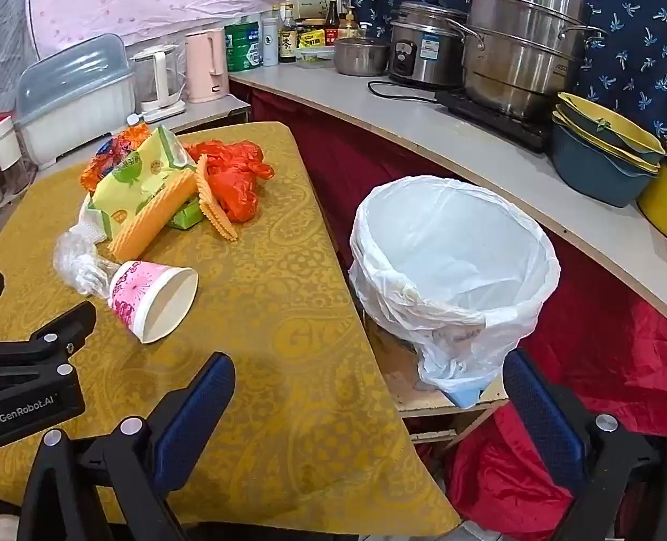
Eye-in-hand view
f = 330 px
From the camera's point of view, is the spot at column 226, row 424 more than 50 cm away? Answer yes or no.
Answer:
no
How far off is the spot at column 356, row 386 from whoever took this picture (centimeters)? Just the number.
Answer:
25.7
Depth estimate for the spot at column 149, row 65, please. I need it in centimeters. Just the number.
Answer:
72.3
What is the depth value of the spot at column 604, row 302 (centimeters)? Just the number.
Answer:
42.9
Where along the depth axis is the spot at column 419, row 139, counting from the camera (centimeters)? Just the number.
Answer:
53.1
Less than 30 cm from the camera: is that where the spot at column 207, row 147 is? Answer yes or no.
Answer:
no
